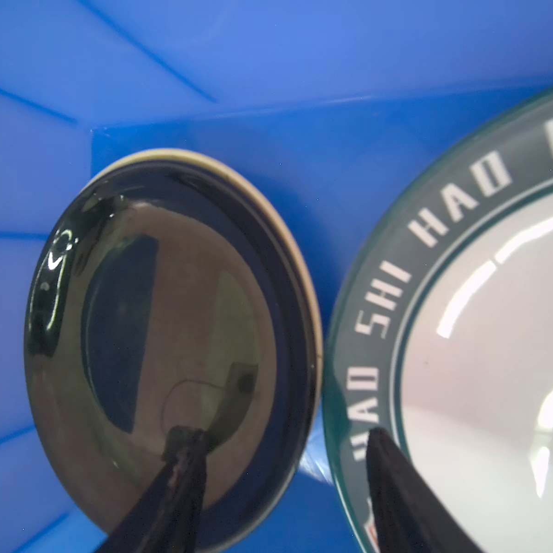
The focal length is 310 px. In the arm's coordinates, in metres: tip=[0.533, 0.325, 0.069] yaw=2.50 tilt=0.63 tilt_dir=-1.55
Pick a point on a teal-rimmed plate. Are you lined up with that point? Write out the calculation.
Teal-rimmed plate: pixel (535, 334)
Where the gripper would land if it went straight down: (299, 425)
Gap right in the picture: about 0.072 m
Gap up in the picture: about 0.031 m
Picture right, in the arm's axes = (cos(yaw), sin(yaw)) = (cos(2.50), sin(2.50)) = (-0.801, 0.598)
Picture up, in the arm's axes = (-sin(yaw), cos(yaw)) = (-0.598, -0.801)
Move = gap right * picture right + gap up * picture up = 0.072 * (-0.801, 0.598) + 0.031 * (-0.598, -0.801) = (-0.076, 0.018) m
New position = tip + move = (0.533, 0.325) + (-0.076, 0.018) = (0.457, 0.343) m
Length of the move = sqrt((-0.076)^2 + 0.018^2) = 0.078 m
Lined up (within 0.02 m)? 0.078 >= 0.02, so no
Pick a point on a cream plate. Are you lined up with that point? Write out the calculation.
Cream plate: pixel (209, 304)
Where the gripper would land if it went straight down: (299, 425)
Gap right in the picture: about -0.040 m
Gap up in the picture: about 0.037 m
Picture right, in the arm's axes = (cos(yaw), sin(yaw)) = (cos(2.50), sin(2.50)) = (-0.801, 0.598)
Picture up, in the arm's axes = (-sin(yaw), cos(yaw)) = (-0.598, -0.801)
Move = gap right * picture right + gap up * picture up = -0.040 * (-0.801, 0.598) + 0.037 * (-0.598, -0.801) = (0.010, -0.054) m
New position = tip + move = (0.533, 0.325) + (0.010, -0.054) = (0.543, 0.271) m
Length of the move = sqrt(0.010^2 + (-0.054)^2) = 0.055 m
Lined up (within 0.02 m)? 0.055 >= 0.02, so no
